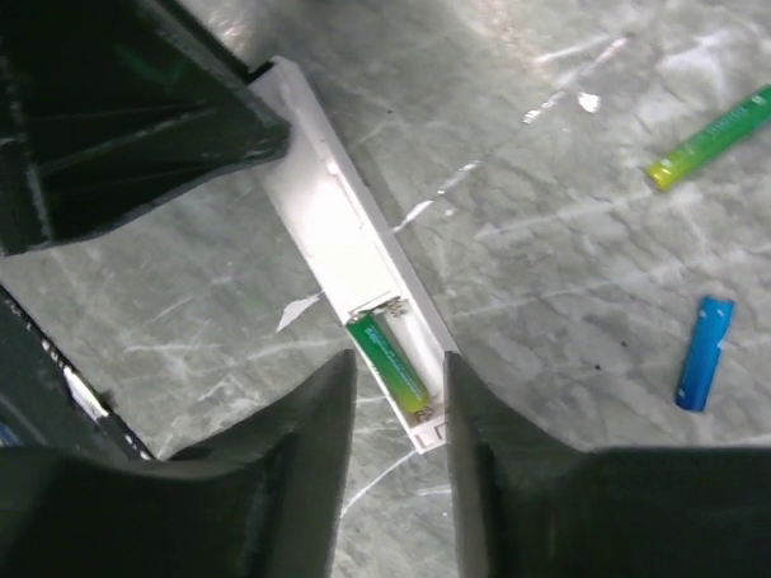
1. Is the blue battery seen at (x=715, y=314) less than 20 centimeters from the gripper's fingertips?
Yep.
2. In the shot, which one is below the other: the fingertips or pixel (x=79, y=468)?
Pixel (x=79, y=468).
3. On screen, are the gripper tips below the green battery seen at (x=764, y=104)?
Yep.
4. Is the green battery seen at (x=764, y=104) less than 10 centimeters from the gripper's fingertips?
Nope.
